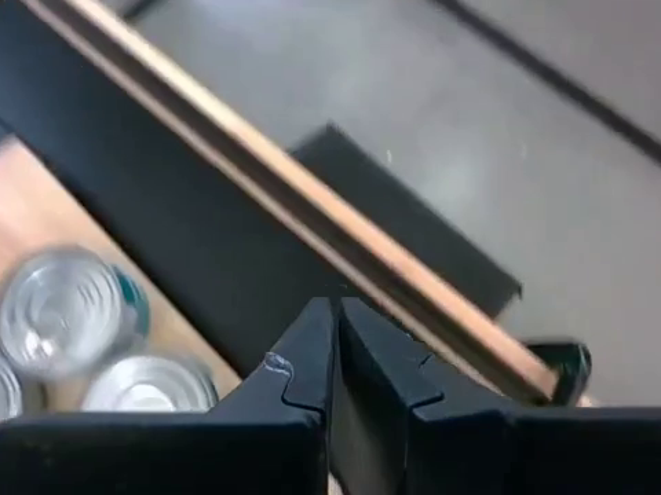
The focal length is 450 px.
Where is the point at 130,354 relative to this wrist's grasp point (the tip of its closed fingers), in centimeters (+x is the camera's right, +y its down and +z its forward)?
(-14.6, 5.7, 19.9)

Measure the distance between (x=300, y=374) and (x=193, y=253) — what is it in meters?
0.365

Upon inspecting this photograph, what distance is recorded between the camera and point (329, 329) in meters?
0.086

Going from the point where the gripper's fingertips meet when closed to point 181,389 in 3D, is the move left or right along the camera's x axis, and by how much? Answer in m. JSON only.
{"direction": "left", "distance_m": 0.099}

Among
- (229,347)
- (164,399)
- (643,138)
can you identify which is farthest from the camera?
(643,138)

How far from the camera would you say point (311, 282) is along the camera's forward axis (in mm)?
412

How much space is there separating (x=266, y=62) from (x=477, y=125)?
2.341 feet

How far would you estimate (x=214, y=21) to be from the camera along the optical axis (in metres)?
1.497

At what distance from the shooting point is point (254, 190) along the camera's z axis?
16.88 inches

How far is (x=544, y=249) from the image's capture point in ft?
4.433

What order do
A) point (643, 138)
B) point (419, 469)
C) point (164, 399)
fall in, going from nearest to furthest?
1. point (419, 469)
2. point (164, 399)
3. point (643, 138)

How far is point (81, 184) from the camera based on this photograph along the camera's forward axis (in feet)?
1.383

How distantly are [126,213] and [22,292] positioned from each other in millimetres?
143

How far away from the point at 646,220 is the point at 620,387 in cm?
51.0

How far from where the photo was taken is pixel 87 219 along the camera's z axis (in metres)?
0.373

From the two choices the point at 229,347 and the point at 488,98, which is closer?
the point at 229,347

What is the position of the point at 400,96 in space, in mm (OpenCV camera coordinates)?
(222, -487, 1459)

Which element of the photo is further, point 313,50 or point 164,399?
point 313,50

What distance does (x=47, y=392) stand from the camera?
1.043ft

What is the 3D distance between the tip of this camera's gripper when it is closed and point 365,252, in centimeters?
30.6

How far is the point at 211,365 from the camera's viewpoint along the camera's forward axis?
0.347 m

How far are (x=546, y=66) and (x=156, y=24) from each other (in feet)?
4.333

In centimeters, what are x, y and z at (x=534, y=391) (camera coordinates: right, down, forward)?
(17.4, 12.3, 39.2)

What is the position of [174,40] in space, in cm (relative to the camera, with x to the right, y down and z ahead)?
(-52.7, -69.8, 146.6)

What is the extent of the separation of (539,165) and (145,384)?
141.9 centimetres

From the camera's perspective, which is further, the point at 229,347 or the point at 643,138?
the point at 643,138

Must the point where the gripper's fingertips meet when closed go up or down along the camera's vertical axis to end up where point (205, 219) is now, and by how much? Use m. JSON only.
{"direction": "up", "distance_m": 0.046}
